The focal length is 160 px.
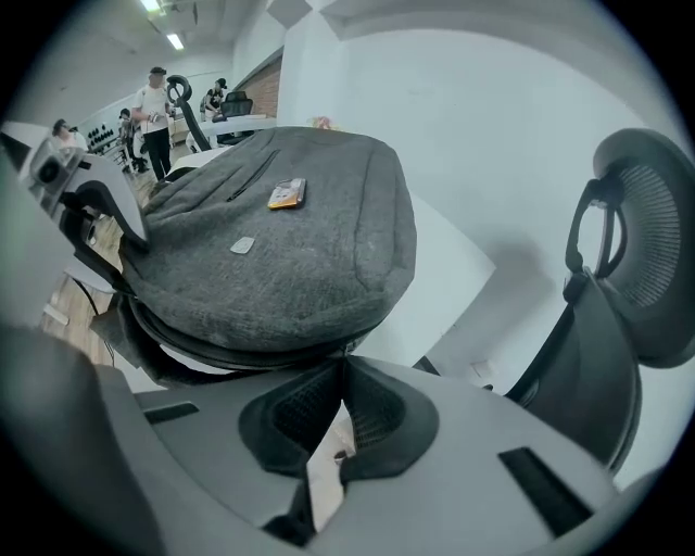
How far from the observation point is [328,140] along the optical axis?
263mm

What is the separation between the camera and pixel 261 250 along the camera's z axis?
13.7cm

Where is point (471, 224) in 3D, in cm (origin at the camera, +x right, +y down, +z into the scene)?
(40.7, -16.6, 44.9)

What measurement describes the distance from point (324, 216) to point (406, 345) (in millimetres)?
158

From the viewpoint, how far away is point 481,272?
0.252m

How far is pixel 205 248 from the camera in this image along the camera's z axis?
5.24 inches

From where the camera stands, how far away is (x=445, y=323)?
0.177m

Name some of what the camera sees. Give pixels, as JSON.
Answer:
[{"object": "zipper", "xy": [230, 353]}]

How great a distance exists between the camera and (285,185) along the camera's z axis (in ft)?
0.625

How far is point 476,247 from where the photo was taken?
30.1 cm

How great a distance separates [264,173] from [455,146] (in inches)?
21.86

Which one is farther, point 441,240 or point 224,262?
point 441,240

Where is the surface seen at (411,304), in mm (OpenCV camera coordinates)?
(74, 35, 183)

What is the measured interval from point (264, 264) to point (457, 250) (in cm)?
31.6

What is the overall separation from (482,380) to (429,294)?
0.762 meters

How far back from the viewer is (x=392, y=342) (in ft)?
0.499

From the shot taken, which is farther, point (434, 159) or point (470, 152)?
point (434, 159)

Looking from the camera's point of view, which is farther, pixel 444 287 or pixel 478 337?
pixel 478 337
